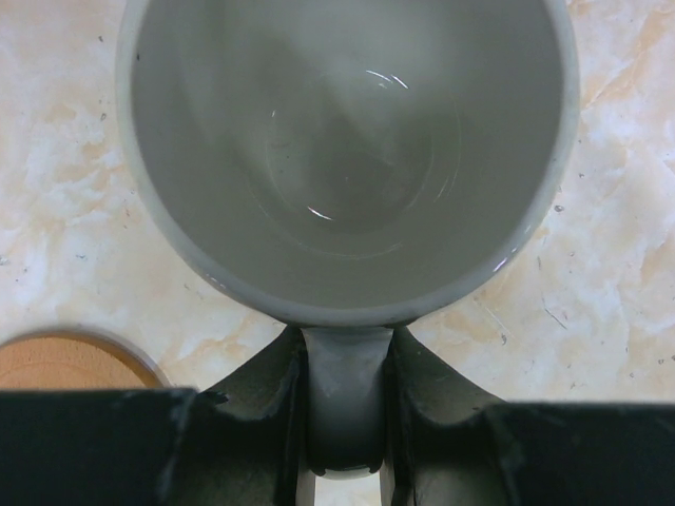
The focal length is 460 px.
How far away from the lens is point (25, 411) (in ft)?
0.111

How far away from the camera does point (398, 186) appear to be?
15.8 centimetres

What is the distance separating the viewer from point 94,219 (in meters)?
0.176

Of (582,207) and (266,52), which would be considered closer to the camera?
(266,52)

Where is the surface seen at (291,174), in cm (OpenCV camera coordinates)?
(-1.6, -2.7, 15.9)

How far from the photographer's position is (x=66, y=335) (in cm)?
17.6

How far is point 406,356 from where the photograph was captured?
97mm

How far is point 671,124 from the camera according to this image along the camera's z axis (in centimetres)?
17.1

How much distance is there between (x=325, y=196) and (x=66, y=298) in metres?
0.109

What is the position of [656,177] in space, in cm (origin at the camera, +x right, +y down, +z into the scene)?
(12.4, -2.9, 17.3)

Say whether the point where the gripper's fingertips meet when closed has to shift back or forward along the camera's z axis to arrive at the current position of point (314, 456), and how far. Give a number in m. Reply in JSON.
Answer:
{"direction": "back", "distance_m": 0.056}

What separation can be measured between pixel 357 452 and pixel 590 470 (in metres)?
0.068

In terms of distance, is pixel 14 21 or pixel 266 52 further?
pixel 14 21

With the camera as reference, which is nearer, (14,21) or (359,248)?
(359,248)

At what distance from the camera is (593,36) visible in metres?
0.170

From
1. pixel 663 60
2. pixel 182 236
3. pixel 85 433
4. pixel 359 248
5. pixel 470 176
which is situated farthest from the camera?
pixel 663 60

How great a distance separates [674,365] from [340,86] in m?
0.169

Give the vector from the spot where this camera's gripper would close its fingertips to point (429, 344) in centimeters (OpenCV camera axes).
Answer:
(3.3, 1.6, 2.8)

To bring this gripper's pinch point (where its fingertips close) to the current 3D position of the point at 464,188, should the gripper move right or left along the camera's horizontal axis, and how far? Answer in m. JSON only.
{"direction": "right", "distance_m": 0.032}

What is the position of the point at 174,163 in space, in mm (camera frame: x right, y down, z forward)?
(-35, -19, 98)

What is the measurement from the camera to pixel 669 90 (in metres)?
0.171

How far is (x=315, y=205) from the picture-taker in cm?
16.1

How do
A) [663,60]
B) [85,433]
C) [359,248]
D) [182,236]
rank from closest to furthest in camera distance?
[85,433] < [182,236] < [359,248] < [663,60]

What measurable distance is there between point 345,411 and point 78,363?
0.128 m

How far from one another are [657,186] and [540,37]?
113 millimetres

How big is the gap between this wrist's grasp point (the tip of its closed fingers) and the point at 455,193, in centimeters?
5.1
